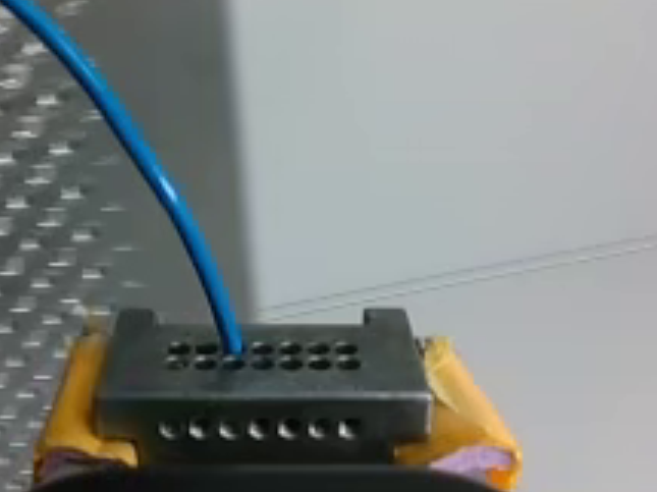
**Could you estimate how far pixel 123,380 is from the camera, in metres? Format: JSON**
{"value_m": 0.12}

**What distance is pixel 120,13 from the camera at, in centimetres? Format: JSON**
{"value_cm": 29}

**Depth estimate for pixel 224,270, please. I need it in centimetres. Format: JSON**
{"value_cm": 37}

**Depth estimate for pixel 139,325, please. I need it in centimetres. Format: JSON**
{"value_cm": 13}

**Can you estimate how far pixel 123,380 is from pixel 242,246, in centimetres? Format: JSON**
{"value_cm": 24}

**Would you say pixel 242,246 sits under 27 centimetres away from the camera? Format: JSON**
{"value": false}

